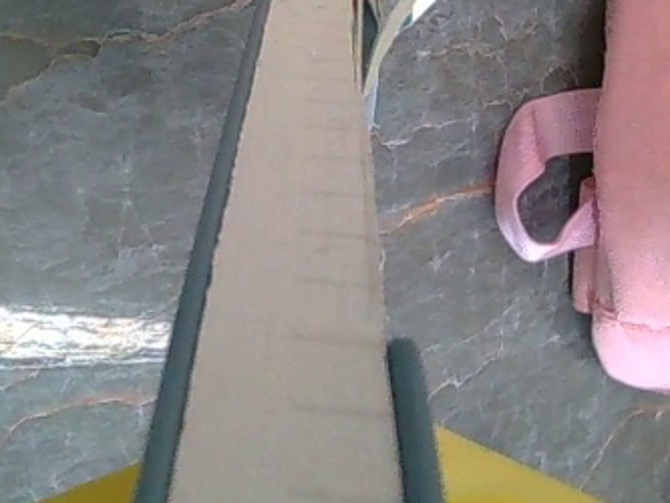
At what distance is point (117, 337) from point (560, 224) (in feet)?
0.644

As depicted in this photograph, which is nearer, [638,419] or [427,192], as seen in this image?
[427,192]

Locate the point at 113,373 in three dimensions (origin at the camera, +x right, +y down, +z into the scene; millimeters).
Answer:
(-64, 35, 231)

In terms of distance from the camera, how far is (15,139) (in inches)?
7.41

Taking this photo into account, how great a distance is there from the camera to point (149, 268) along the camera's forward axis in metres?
0.226

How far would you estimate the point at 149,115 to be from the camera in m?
0.208

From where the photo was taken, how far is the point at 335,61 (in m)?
0.083

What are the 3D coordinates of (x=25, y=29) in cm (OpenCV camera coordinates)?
(-7.4, -5.3, 18.0)

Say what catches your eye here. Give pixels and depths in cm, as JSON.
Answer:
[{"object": "blue-grey book", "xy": [284, 322], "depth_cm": 5.9}]

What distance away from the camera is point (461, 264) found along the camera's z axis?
0.312 m

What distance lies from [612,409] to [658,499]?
114 mm

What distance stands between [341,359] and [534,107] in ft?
0.866

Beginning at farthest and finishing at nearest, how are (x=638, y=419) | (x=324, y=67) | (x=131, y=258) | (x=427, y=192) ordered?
(x=638, y=419) → (x=427, y=192) → (x=131, y=258) → (x=324, y=67)

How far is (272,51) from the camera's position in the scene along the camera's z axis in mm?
83

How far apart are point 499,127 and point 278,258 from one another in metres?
0.249

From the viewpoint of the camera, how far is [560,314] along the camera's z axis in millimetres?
368

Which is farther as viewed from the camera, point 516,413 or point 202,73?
point 516,413

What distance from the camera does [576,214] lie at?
32.2 cm
